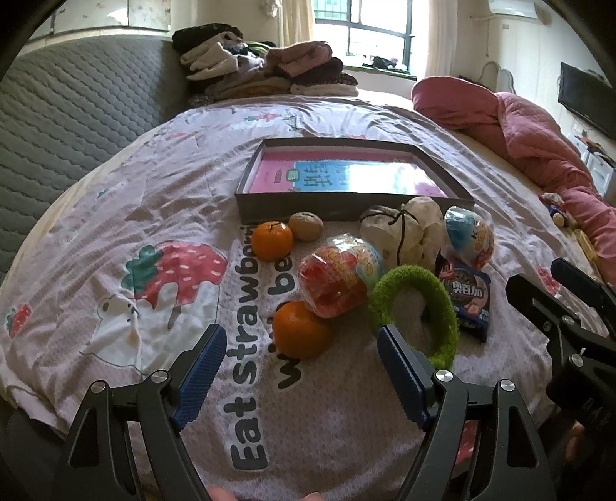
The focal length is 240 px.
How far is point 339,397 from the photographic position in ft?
0.453

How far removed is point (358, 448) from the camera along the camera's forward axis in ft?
0.374

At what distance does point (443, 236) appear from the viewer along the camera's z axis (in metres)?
0.198

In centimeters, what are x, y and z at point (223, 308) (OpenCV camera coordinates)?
(-6.5, 3.5, 18.2)

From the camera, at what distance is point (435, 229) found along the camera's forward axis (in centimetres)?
19.5

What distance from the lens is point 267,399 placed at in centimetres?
13.9

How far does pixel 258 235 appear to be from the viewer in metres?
0.210

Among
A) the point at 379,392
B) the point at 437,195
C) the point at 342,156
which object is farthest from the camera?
the point at 342,156

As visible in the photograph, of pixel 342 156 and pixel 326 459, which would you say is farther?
pixel 342 156

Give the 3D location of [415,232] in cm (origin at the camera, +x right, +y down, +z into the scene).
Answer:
(9.3, -2.7, 18.3)

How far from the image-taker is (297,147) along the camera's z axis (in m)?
0.412

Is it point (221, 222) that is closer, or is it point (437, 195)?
point (221, 222)

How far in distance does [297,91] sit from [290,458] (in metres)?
1.421

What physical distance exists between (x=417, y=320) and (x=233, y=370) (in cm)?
14.6

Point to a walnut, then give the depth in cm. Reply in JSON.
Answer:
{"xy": [305, 226], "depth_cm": 22.3}

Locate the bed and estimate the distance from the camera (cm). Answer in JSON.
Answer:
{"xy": [115, 215], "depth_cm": 27.2}

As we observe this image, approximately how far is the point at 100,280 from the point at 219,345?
0.180m

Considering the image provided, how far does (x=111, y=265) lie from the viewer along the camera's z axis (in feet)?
0.629

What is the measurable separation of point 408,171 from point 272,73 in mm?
1207
